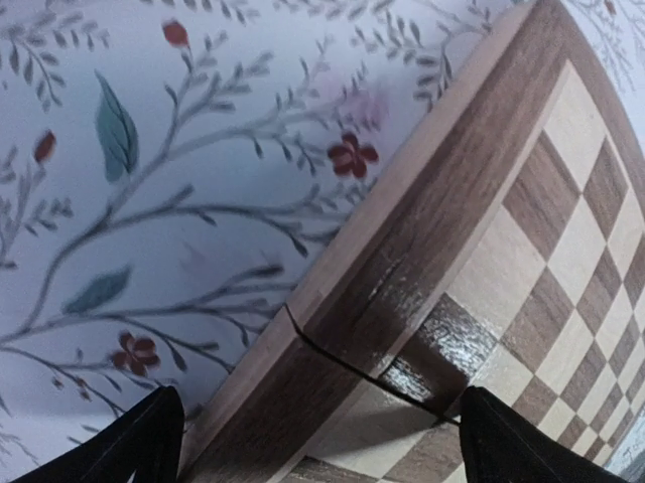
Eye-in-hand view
1. Depth reading at the surface at (421, 425)?
3.5in
2. From where this photo was taken, how far away is the surface at (201, 333)?
3.8in
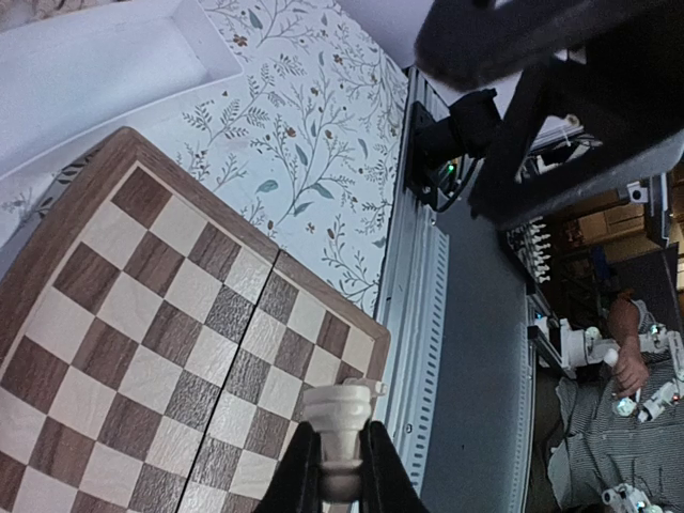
3. Depth reading at the surface at (581, 199)?
3.5in
4. From where this photo was taken, how far away is the surface at (309, 66)?
15.6in
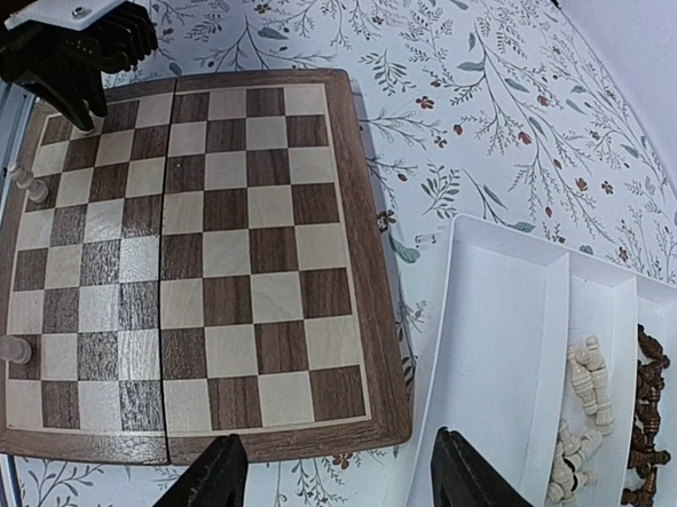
5. Depth reading at the surface at (228, 408)?
8.1in
6. From where this photo was taken, how far away is the surface at (376, 478)?
8.8in
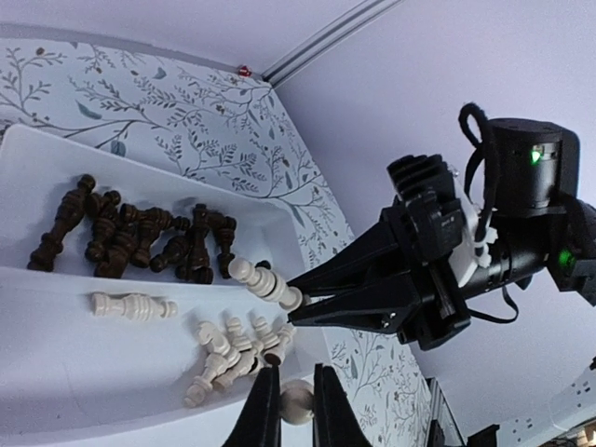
7. Depth reading at the surface at (48, 39)?
7.6in
8. From where this photo was taken, how far away is the surface at (191, 315)?
8.5in
